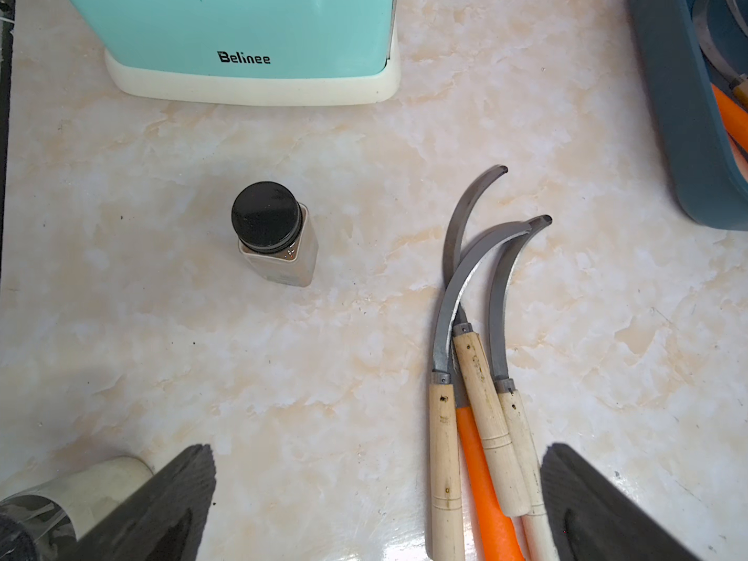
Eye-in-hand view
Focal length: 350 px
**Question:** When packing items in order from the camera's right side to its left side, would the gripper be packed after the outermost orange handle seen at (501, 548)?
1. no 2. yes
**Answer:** 2. yes

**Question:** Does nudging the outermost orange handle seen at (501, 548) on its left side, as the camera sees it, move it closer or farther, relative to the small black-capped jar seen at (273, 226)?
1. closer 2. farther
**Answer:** 2. farther

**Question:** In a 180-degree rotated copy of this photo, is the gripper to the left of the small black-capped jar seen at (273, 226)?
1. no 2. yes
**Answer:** 2. yes

